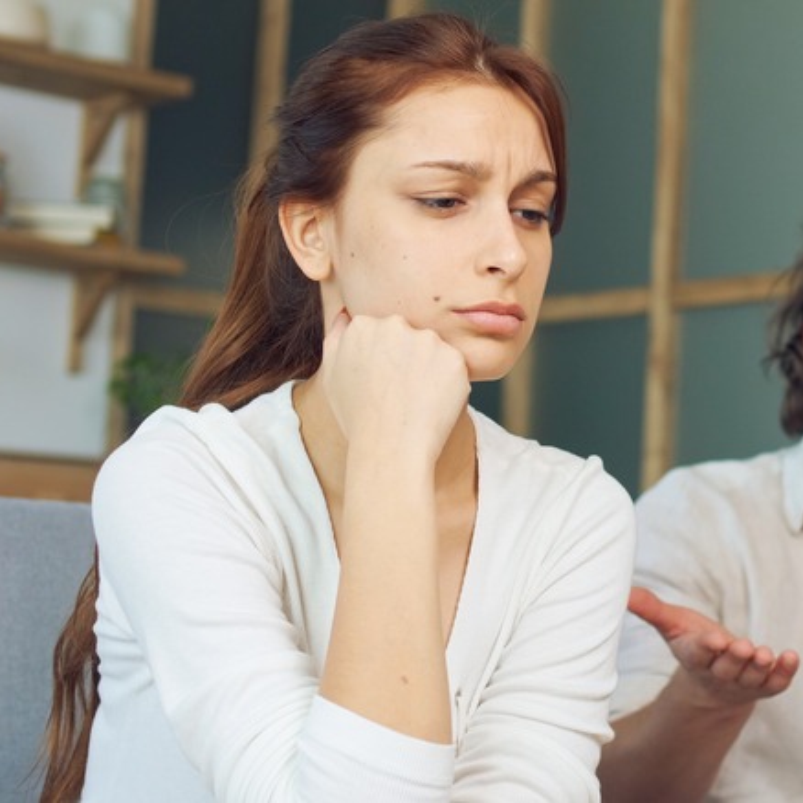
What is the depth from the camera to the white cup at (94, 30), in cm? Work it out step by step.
Edges: (67, 32), (128, 32)
Physical size parallel to the image plane ≈ 18.1 cm
Apparent size = 128 − 67 = 61 px
Focal length ≈ 1750 px
Depth = focal length × physical size / apparent size = 1750 × 18.1 / 61 = 519.3 cm
